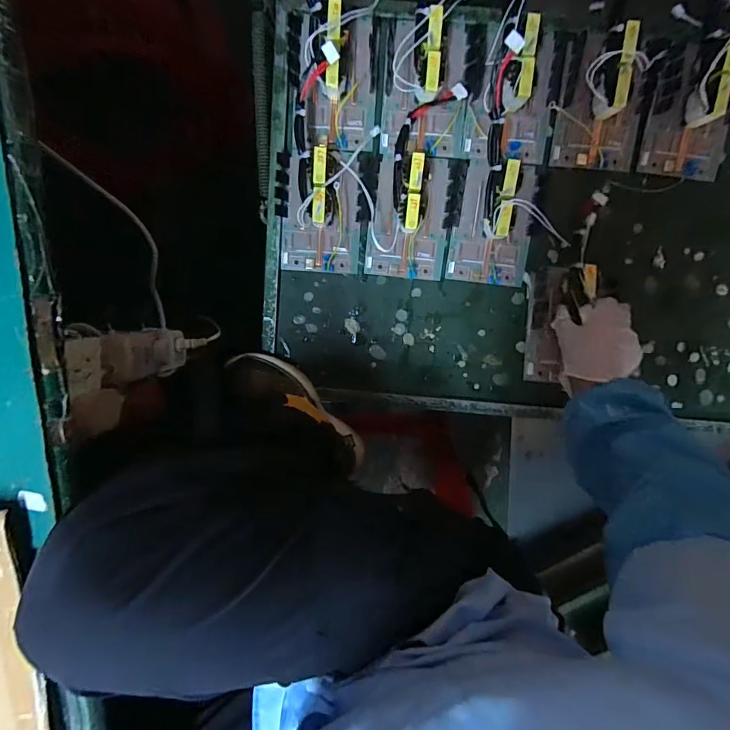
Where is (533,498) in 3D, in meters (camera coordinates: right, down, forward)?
(0.391, 0.309, 1.006)

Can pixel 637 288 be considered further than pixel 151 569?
Yes

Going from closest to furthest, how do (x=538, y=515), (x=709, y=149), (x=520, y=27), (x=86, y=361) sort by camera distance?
(x=86, y=361) → (x=520, y=27) → (x=709, y=149) → (x=538, y=515)

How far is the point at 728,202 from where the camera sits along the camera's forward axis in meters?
0.60

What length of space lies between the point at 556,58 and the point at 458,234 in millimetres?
259

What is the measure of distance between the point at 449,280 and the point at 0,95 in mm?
510

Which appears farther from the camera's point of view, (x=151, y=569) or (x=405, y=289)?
(x=405, y=289)

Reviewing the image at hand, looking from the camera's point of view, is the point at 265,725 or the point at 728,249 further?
the point at 728,249

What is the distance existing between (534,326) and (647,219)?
0.723 feet

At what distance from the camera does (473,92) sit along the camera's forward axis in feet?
1.90

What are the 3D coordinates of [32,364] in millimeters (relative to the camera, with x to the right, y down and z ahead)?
(-212, -1, 264)

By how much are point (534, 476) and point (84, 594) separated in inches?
37.45

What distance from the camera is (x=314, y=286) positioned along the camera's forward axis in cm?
62.1

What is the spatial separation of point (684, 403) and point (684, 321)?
12.2 cm

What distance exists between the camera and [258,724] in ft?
1.44

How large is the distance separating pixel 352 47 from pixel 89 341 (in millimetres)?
503

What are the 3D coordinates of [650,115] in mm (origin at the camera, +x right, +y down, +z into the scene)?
(386, -339, 578)

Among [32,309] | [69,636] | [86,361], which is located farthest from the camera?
[86,361]

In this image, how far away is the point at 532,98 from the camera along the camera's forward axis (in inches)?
22.59

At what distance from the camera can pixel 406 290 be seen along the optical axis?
24.57 inches

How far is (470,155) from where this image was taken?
0.59m

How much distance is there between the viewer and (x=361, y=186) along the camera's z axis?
58.2 centimetres

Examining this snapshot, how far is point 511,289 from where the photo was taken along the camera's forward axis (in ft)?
2.05
